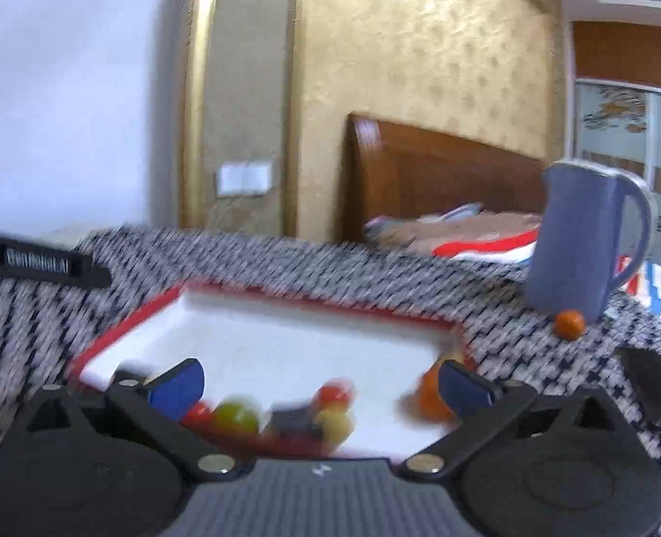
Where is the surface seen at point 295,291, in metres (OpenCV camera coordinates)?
(-0.049, 0.032, 0.494)

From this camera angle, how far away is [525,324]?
42.9 centimetres

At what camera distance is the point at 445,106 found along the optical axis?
1.577 metres

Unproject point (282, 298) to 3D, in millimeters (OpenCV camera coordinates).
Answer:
(-52, 33, 384)

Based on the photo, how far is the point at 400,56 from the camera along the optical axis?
52.89 inches

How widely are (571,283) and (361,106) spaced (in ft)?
3.690

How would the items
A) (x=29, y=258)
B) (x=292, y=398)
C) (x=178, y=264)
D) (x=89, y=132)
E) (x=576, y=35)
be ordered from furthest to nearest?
(x=576, y=35) → (x=89, y=132) → (x=178, y=264) → (x=292, y=398) → (x=29, y=258)

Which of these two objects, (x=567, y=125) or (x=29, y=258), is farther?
(x=567, y=125)

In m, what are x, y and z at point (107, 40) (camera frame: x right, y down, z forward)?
(-0.685, -0.715, 0.771)

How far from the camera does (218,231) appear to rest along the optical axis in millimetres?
1094

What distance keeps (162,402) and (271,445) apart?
12.7cm

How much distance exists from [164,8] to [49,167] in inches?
24.64

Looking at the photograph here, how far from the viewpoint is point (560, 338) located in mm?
387

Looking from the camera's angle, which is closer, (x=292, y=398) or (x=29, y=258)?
(x=29, y=258)

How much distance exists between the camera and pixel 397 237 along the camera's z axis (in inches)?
46.16

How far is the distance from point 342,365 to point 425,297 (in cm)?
22.3

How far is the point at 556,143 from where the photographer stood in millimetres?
2306

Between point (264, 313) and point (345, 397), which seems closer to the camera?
point (345, 397)

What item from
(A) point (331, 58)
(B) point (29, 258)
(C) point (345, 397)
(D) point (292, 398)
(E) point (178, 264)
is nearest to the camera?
(B) point (29, 258)

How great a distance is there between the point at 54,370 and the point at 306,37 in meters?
1.273

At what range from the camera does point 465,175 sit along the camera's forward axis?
1.625 m

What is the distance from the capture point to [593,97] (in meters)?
2.436

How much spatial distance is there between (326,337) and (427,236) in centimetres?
90.3
